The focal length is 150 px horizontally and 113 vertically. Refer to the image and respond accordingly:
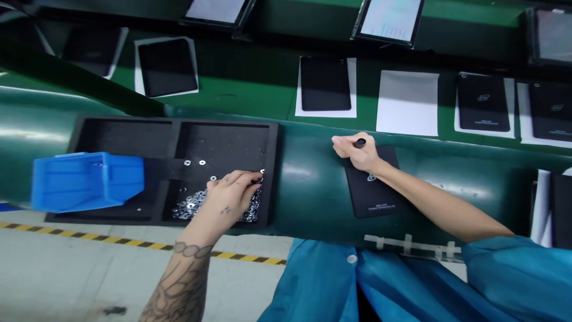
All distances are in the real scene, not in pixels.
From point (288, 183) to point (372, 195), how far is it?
0.645 feet

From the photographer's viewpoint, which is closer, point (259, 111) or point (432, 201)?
point (432, 201)

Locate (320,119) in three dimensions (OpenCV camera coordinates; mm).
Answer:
(85, -138, 362)

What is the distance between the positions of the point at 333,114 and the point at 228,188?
307mm

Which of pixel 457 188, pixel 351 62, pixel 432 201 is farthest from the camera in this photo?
pixel 351 62

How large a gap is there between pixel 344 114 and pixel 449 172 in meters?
0.316

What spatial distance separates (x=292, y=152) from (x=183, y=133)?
25.7cm

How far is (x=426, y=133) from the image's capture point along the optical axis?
291 mm

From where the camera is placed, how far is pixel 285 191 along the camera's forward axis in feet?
1.191

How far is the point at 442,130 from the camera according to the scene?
28.3 cm

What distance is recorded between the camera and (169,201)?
0.416m

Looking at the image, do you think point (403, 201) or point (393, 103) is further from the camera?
point (393, 103)

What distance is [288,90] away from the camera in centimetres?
41.7

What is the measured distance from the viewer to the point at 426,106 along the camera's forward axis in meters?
0.300

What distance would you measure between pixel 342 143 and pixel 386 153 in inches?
6.58

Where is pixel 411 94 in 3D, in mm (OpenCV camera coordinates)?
(316, -229, 312)

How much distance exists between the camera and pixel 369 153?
229 millimetres

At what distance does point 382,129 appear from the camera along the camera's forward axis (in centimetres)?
32.0

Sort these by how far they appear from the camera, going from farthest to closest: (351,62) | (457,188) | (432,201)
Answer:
(351,62)
(457,188)
(432,201)

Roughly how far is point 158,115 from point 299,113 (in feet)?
1.003

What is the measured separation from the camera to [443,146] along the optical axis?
275 millimetres

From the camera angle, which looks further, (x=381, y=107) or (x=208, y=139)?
(x=208, y=139)

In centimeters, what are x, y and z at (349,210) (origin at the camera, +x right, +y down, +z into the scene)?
(14.0, 14.7, 31.8)
